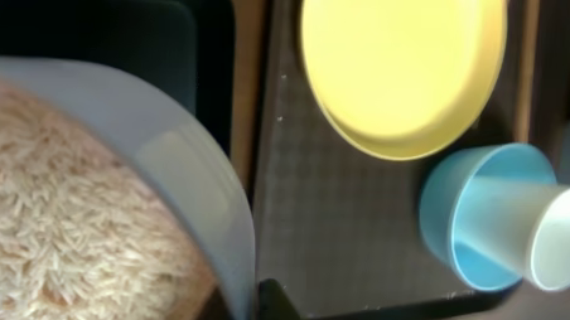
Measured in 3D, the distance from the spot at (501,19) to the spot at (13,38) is thirty-four centimetres.
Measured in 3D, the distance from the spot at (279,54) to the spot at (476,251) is twenty-three centimetres.
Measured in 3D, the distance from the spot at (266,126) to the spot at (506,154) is nineteen centimetres.
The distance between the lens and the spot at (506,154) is thirty-three centimetres.
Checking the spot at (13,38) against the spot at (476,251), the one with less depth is the spot at (13,38).
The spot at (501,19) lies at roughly thirty-four centimetres from the camera.
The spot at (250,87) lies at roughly twenty-seven centimetres from the camera.
